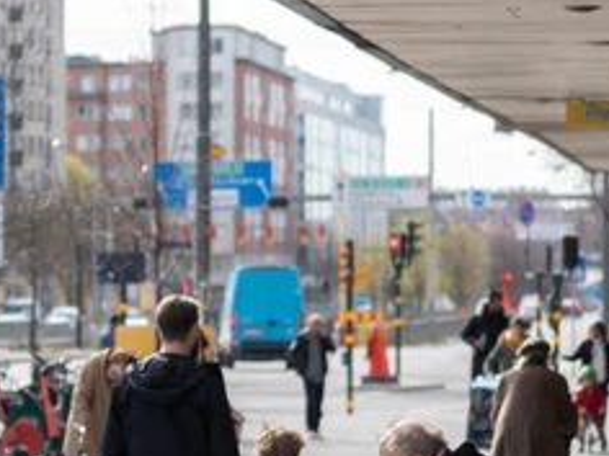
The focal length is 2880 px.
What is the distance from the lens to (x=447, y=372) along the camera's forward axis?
70710mm

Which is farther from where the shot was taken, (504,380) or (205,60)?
(205,60)

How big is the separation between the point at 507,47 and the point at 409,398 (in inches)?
1390

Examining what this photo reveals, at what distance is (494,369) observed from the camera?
3385 cm

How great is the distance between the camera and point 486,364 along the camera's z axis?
34000mm

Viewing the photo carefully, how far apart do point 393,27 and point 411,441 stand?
7009 millimetres

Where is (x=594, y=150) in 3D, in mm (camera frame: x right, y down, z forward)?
(3404, -906, 34006)

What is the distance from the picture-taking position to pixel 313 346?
37168 mm

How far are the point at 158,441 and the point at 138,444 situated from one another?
11cm

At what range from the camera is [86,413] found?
1927cm

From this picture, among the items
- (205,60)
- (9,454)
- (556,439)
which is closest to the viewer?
(556,439)

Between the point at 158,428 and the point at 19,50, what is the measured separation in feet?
80.4

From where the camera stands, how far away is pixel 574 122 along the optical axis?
82.8ft

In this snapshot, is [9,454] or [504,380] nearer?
[504,380]

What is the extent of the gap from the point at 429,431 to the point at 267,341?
67791 millimetres

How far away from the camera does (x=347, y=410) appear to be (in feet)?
154

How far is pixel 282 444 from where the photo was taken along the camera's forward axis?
464 inches

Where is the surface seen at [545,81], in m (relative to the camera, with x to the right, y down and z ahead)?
(1.84, -1.12, 22.08)

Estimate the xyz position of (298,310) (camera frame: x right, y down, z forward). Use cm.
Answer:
(-17, 222, 7754)

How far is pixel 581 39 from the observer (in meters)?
18.4

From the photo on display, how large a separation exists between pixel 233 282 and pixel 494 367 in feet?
146

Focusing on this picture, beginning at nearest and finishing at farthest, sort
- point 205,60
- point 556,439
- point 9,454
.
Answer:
1. point 556,439
2. point 9,454
3. point 205,60
